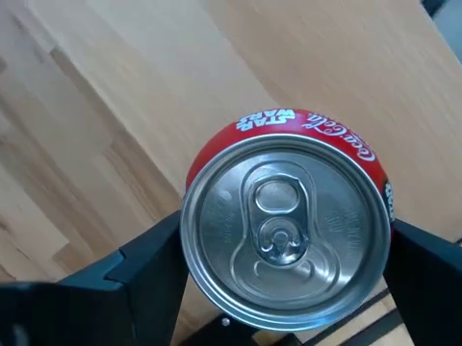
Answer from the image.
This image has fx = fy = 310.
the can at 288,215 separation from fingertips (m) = 0.028
